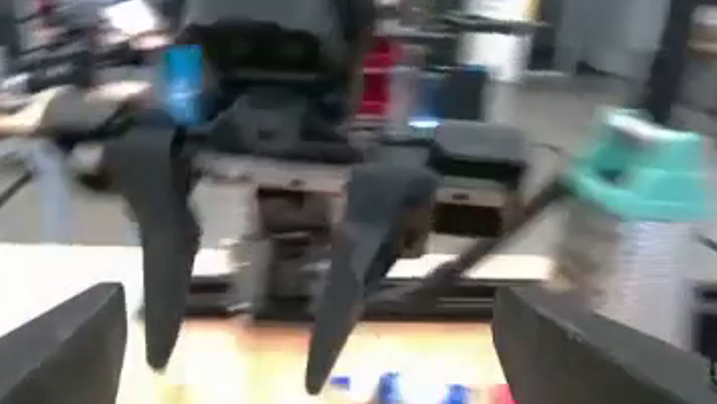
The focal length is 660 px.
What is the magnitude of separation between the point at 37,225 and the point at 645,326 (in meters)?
2.92

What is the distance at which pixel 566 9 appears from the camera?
17.897ft

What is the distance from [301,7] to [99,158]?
0.10 metres

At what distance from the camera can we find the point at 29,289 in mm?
622

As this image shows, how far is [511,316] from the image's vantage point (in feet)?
0.35

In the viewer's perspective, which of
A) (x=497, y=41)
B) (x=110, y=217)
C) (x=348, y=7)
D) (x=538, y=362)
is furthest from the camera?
(x=497, y=41)

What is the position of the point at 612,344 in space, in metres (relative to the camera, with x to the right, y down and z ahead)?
(0.031, 0.017, 0.085)

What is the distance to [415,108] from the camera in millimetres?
3905

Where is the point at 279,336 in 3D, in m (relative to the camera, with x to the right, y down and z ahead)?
(-0.083, 0.139, 0.674)

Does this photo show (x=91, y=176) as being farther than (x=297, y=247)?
No

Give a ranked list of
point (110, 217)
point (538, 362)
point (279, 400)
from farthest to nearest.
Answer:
point (110, 217), point (279, 400), point (538, 362)

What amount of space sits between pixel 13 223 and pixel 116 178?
10.241ft

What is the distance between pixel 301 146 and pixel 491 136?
6.7 centimetres

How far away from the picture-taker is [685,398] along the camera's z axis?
0.238ft

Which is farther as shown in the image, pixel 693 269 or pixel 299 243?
pixel 299 243

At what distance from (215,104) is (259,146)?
0.03 m

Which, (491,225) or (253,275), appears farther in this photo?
(253,275)

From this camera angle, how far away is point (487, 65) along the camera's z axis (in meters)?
4.04

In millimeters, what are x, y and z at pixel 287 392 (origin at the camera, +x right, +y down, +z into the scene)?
(-65, 172, 585)

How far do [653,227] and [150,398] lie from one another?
44.7 cm

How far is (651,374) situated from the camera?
0.08 meters

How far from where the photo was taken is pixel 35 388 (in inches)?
2.69

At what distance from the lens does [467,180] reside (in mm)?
246
